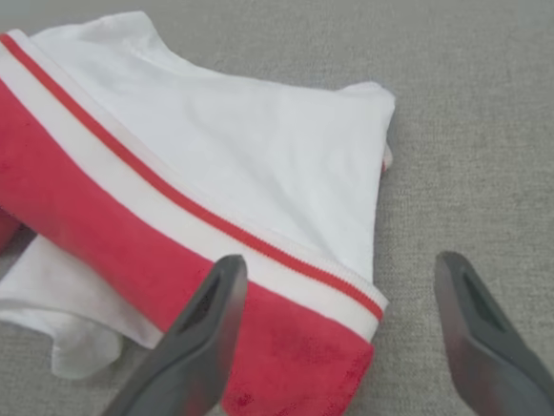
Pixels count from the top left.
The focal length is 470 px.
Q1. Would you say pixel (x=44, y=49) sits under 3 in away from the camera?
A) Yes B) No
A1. B)

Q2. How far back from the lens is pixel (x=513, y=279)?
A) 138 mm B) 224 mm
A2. A)

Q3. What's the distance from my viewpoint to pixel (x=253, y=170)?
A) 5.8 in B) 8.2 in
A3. A)

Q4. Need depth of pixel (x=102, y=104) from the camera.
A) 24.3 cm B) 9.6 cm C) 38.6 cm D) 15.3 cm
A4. D)

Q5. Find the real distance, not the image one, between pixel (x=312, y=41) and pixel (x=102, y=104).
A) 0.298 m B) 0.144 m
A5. B)

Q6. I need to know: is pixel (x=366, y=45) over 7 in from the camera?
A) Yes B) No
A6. A)

